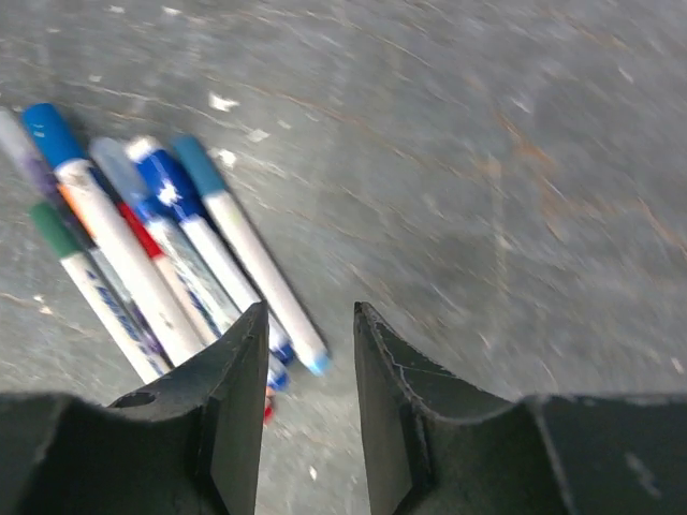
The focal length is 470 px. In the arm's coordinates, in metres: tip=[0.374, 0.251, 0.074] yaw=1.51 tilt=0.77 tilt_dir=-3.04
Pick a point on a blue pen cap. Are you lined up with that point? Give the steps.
Blue pen cap: pixel (193, 158)
Going straight down, the gripper lands at: (335, 277)
Gap right in the picture ~ -0.061 m
Gap up in the picture ~ 0.053 m
Picture right, in the arm's axes = (cos(yaw), sin(yaw)) = (cos(1.51), sin(1.51)) = (0.061, 0.998)
Picture up, in the arm's axes = (-sin(yaw), cos(yaw)) = (-0.998, 0.061)
Move = gap right * picture right + gap up * picture up = -0.061 * (0.061, 0.998) + 0.053 * (-0.998, 0.061) = (-0.057, -0.058) m
Target = tip + move = (0.374, 0.251) + (-0.057, -0.058) = (0.317, 0.193) m
Distance to move = sqrt((-0.057)**2 + (-0.058)**2) = 0.081 m
Lined up (within 0.02 m)? 0.081 >= 0.02, so no
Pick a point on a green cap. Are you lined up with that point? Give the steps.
Green cap: pixel (42, 214)
Going straight down, the gripper lands at: (335, 277)
Gap right in the picture ~ -0.142 m
Gap up in the picture ~ 0.028 m
Picture right, in the arm's axes = (cos(yaw), sin(yaw)) = (cos(1.51), sin(1.51)) = (0.061, 0.998)
Picture up, in the arm's axes = (-sin(yaw), cos(yaw)) = (-0.998, 0.061)
Move = gap right * picture right + gap up * picture up = -0.142 * (0.061, 0.998) + 0.028 * (-0.998, 0.061) = (-0.037, -0.140) m
Target = tip + move = (0.374, 0.251) + (-0.037, -0.140) = (0.337, 0.111) m
Distance to move = sqrt((-0.037)**2 + (-0.140)**2) = 0.145 m
Lined up (within 0.02 m)? 0.145 >= 0.02, so no
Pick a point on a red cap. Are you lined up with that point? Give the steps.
Red cap: pixel (143, 236)
Going straight down, the gripper lands at: (335, 277)
Gap right in the picture ~ -0.086 m
Gap up in the picture ~ 0.019 m
Picture right, in the arm's axes = (cos(yaw), sin(yaw)) = (cos(1.51), sin(1.51)) = (0.061, 0.998)
Picture up, in the arm's axes = (-sin(yaw), cos(yaw)) = (-0.998, 0.061)
Move = gap right * picture right + gap up * picture up = -0.086 * (0.061, 0.998) + 0.019 * (-0.998, 0.061) = (-0.024, -0.085) m
Target = tip + move = (0.374, 0.251) + (-0.024, -0.085) = (0.350, 0.166) m
Distance to move = sqrt((-0.024)**2 + (-0.085)**2) = 0.088 m
Lined up (within 0.02 m)? 0.088 >= 0.02, so no
